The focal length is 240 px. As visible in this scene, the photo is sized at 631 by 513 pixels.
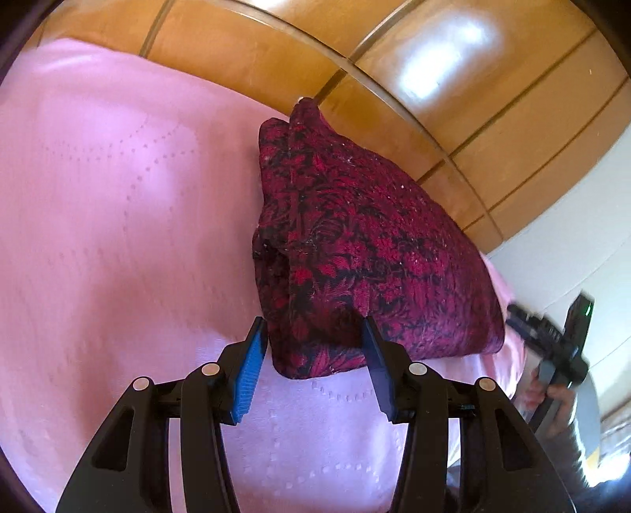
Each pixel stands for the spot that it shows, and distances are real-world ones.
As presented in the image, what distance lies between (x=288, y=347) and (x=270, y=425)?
48 mm

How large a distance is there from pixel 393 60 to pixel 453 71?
0.488 ft

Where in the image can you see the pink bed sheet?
[118, 197]

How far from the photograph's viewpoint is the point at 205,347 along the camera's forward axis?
0.114 metres

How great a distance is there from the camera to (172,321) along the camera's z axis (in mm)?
109

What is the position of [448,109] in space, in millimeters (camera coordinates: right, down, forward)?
(305, -351, 429)

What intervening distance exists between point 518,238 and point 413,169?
78.8cm

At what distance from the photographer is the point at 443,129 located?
1.568 feet

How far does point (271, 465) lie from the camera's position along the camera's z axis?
95 mm

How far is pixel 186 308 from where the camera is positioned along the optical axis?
0.119 m

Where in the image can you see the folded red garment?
(355,236)

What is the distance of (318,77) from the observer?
1.168 feet

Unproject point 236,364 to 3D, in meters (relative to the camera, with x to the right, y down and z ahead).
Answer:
(-0.030, 0.038, 0.081)

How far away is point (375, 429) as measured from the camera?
147 mm

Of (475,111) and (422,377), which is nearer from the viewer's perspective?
(422,377)

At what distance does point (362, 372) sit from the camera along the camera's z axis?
0.171 m

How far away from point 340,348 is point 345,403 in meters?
0.060

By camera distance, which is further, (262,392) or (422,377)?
(262,392)

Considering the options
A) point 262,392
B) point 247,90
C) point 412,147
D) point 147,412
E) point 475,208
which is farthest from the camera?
point 475,208
